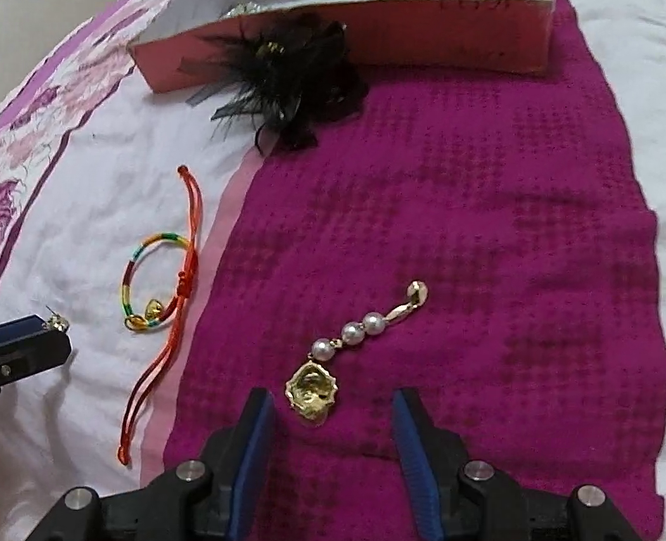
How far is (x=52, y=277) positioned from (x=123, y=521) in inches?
7.42

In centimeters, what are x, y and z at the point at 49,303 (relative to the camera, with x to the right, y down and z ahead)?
(-16.5, 1.6, 18.3)

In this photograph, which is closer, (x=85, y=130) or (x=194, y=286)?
(x=194, y=286)

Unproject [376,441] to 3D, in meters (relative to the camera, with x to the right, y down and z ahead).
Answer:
(0.014, 0.053, 0.113)

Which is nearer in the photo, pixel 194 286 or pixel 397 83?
pixel 194 286

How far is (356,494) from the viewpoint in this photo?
107 millimetres

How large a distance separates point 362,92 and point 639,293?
0.161 meters

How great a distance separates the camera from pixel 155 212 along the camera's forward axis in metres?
0.184

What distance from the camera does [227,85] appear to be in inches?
8.98

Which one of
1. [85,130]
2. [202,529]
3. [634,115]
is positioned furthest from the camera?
[85,130]

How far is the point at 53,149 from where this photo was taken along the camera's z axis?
0.265 m

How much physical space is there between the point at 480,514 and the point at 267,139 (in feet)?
0.588

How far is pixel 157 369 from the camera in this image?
0.142 m

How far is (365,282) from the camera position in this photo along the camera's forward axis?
138 millimetres

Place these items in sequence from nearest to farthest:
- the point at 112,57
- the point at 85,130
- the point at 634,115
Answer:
the point at 634,115 → the point at 85,130 → the point at 112,57

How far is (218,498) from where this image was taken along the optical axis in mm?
68

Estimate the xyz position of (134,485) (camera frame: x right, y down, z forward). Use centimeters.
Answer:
(-7.9, 8.3, 12.2)

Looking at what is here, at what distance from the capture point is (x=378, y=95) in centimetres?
18.9

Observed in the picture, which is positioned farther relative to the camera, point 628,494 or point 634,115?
point 634,115

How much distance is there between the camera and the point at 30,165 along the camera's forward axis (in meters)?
0.270

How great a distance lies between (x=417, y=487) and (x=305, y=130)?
15.4 centimetres

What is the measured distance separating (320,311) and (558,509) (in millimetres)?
99

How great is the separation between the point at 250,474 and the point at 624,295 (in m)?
0.135
